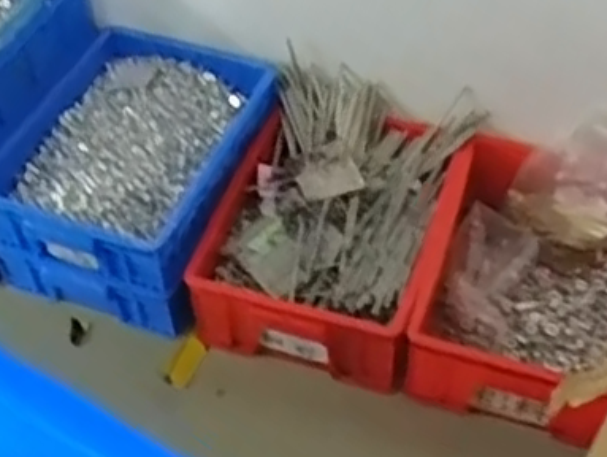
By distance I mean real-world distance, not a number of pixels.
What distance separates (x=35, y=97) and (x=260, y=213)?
400mm

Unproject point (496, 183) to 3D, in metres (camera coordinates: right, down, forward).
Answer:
(0.307, -0.072, 1.530)

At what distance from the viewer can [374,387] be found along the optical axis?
1.377 meters

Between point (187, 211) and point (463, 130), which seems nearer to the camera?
point (187, 211)

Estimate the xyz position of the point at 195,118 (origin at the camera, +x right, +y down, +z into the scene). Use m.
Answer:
(-0.173, -0.178, 1.574)

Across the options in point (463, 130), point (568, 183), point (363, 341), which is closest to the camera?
point (363, 341)

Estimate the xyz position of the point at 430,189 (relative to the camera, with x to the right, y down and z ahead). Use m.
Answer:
(0.191, -0.059, 1.459)

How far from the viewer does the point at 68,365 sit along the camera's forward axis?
1.406 m

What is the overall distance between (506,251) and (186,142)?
52.9 cm

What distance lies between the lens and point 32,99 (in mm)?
1517

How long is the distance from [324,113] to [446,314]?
39.0cm

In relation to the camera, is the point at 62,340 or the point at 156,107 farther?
the point at 156,107

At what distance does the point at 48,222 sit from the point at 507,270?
0.681 metres

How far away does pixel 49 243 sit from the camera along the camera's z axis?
4.599 ft

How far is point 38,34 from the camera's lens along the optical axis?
61.04 inches

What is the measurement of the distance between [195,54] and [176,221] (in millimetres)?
346

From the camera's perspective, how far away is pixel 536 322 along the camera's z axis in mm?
1439

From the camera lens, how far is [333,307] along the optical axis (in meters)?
1.356

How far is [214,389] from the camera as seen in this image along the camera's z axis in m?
1.388

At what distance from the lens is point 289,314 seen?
1.315 metres

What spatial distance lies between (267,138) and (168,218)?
267 millimetres

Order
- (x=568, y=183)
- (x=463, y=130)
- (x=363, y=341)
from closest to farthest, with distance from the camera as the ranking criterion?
1. (x=363, y=341)
2. (x=568, y=183)
3. (x=463, y=130)

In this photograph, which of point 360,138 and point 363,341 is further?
point 360,138
